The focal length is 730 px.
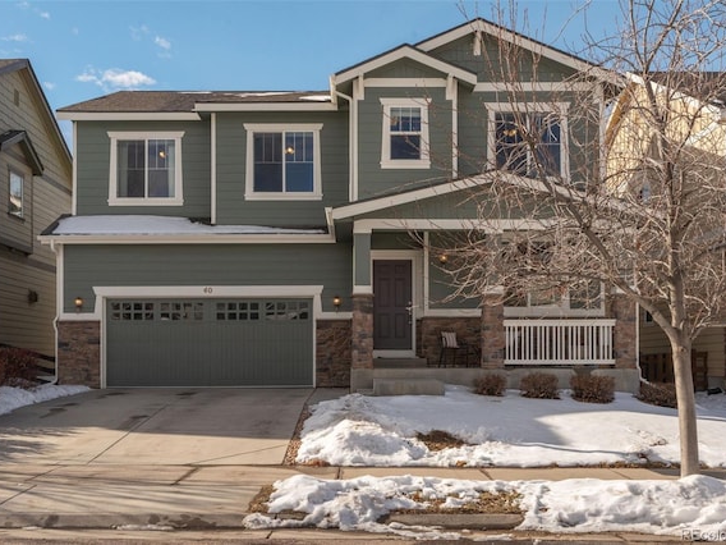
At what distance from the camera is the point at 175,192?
60.6 ft

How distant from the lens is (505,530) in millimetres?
7366

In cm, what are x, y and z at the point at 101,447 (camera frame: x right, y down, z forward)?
(-399, 266, 1116)

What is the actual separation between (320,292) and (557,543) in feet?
36.9

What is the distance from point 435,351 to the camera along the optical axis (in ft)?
56.0

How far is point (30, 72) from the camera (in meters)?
22.9

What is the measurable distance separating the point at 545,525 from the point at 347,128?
12579 millimetres

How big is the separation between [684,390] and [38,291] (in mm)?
20706

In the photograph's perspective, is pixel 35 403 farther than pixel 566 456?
Yes

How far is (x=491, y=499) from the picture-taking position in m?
8.10

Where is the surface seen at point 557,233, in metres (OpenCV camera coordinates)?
(2.37, -0.48, 8.98)

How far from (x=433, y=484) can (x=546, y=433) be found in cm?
373

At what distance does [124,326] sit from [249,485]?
9.86 m

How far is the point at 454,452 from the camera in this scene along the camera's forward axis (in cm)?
1070

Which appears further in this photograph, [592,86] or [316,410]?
[316,410]

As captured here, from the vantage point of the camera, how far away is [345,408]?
1294 centimetres

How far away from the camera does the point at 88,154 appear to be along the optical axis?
18.5 meters

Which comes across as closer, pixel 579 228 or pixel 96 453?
pixel 579 228

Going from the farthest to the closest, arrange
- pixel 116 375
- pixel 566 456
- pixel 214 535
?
pixel 116 375, pixel 566 456, pixel 214 535

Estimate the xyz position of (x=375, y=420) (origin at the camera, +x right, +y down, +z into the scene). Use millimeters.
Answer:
(196, 2388, 11878)

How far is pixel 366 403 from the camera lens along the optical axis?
1322 cm

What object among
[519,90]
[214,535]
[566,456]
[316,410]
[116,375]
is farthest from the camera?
[116,375]

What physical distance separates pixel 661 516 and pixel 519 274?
10.9ft
